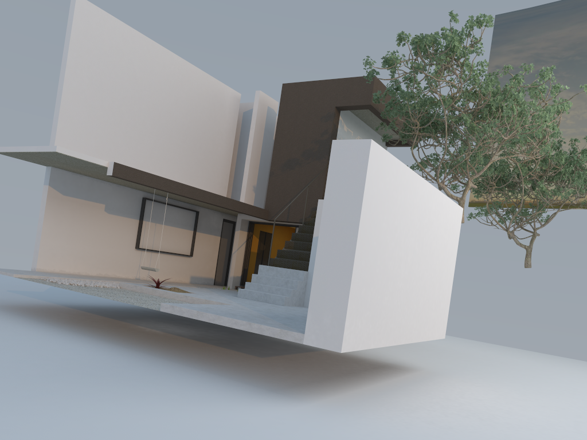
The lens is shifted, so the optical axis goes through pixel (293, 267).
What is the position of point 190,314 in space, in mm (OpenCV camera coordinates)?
(-1371, 623, 6708)

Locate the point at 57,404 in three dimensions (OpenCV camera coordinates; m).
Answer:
(-2.07, 1.20, 4.44)

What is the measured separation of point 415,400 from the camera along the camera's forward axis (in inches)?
260

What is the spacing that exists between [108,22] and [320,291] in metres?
9.02

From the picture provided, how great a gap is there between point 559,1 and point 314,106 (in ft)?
49.7

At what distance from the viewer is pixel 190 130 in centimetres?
1363

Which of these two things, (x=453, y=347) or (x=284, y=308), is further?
(x=453, y=347)

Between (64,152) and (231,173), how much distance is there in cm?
760

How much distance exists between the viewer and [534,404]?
7.53 metres

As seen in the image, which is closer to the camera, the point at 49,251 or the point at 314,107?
the point at 49,251

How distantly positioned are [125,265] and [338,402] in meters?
8.07

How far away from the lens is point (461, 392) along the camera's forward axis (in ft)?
24.9

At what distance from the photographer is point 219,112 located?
570 inches

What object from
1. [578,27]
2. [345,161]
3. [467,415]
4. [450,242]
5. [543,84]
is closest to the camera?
[345,161]

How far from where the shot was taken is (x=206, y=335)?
9.66 metres

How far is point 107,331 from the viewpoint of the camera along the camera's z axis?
28.0ft

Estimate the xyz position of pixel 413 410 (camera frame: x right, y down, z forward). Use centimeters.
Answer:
(144, 171, 607)

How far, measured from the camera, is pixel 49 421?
400 centimetres

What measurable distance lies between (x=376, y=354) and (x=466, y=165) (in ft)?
14.9

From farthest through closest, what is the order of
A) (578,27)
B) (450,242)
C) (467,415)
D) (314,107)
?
(578,27), (314,107), (450,242), (467,415)

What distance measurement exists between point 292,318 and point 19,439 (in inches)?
171

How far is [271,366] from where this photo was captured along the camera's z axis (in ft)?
24.6

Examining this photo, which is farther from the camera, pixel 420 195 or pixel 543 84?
pixel 543 84
